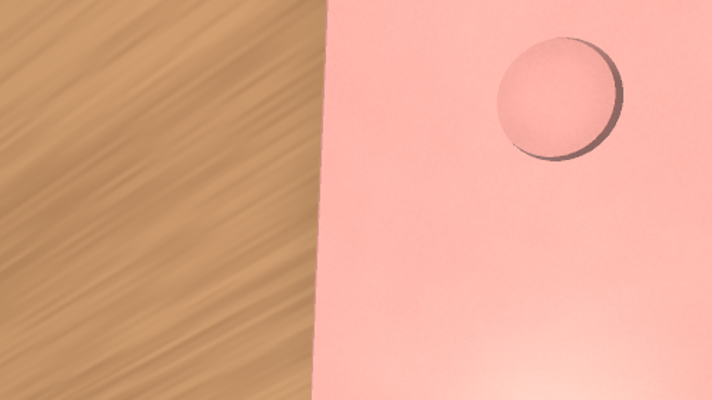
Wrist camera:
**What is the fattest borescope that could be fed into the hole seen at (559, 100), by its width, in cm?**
2.5

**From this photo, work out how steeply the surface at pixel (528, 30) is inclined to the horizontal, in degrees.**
0

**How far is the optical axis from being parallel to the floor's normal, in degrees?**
16

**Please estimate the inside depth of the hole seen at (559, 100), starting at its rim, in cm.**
0.5

